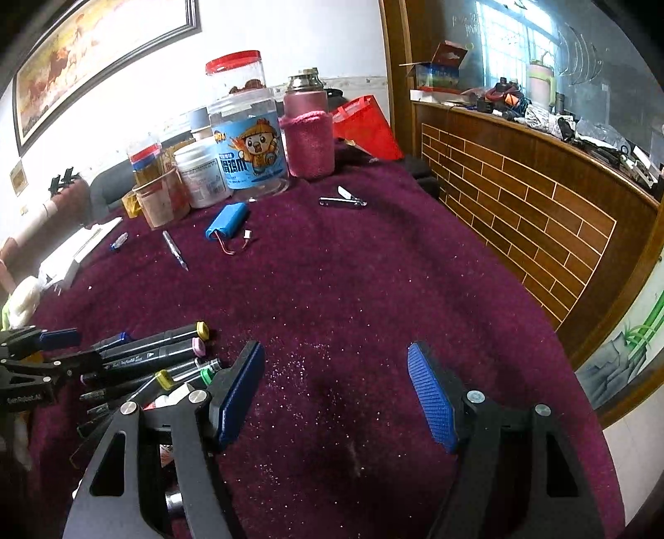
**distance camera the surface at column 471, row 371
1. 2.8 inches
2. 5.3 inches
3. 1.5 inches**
2

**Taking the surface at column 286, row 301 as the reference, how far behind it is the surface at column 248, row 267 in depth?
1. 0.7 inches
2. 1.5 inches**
2

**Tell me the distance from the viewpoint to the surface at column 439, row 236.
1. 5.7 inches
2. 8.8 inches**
2

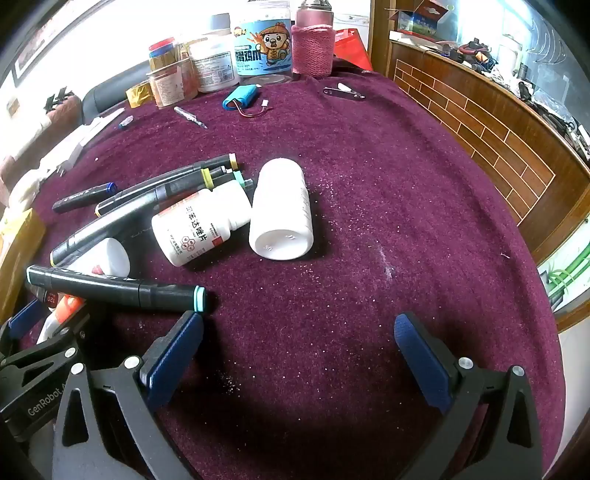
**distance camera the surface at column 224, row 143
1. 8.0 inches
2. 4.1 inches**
1

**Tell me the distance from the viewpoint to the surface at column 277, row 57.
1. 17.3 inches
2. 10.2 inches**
2

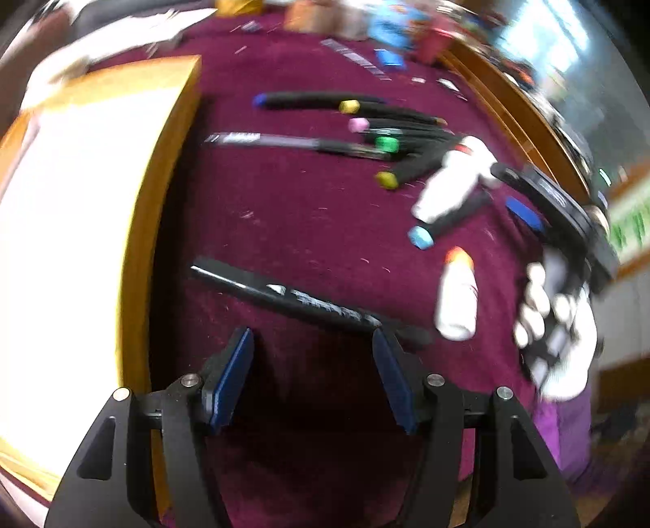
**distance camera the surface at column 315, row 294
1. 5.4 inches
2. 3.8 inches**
1

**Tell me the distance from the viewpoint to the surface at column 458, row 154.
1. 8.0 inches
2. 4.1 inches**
1

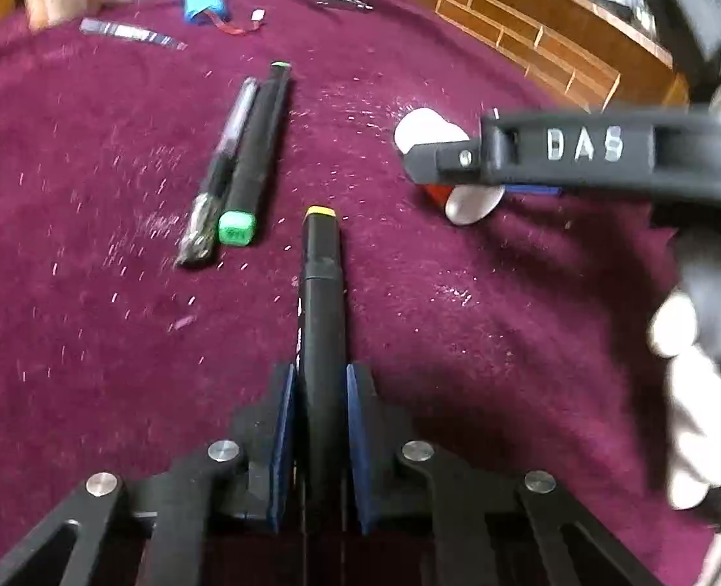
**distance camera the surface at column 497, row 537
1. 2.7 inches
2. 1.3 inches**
1

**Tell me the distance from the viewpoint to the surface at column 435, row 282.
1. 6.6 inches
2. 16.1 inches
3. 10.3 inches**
1

